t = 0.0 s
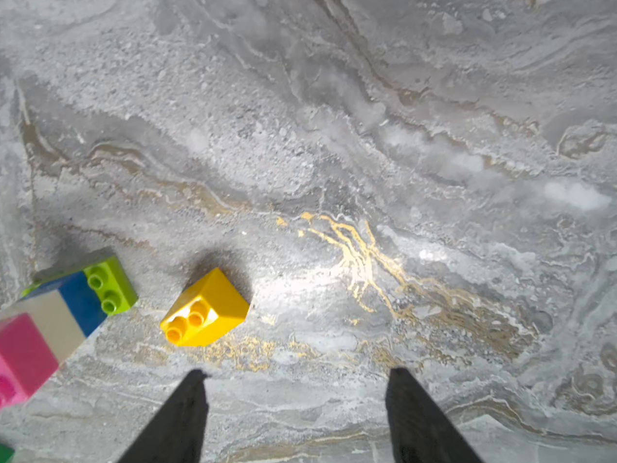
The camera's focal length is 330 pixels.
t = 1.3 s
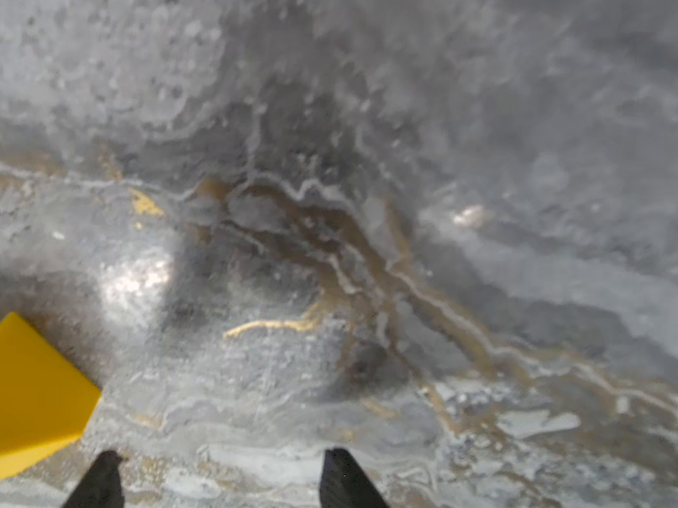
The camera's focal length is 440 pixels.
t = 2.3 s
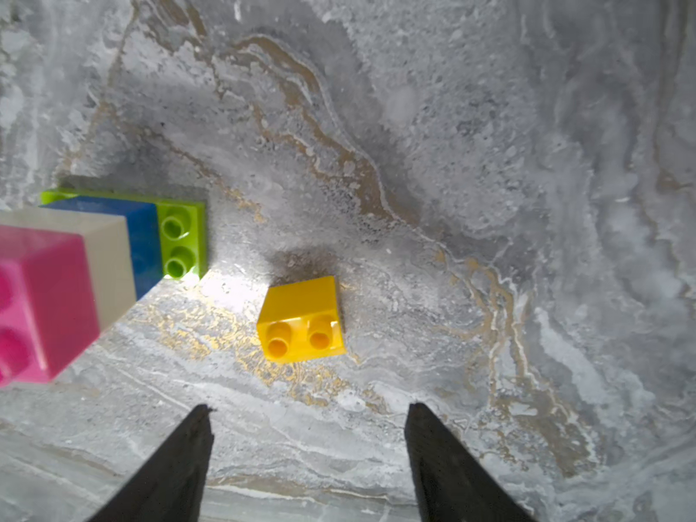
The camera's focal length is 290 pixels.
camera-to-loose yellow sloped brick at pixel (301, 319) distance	11.0 cm
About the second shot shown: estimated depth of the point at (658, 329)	10.5 cm
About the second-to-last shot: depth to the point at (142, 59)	7.0 cm
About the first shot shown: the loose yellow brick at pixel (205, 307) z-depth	17.5 cm
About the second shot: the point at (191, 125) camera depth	7.7 cm
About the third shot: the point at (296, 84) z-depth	10.7 cm
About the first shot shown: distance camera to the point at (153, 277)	20.4 cm
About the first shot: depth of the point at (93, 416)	24.9 cm
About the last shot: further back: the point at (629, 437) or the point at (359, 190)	the point at (629, 437)
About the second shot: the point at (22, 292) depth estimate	9.2 cm
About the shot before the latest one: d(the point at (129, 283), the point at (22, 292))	2.9 cm
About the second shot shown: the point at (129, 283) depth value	9.3 cm
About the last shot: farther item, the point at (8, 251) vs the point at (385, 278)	the point at (385, 278)
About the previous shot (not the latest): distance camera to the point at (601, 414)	11.7 cm
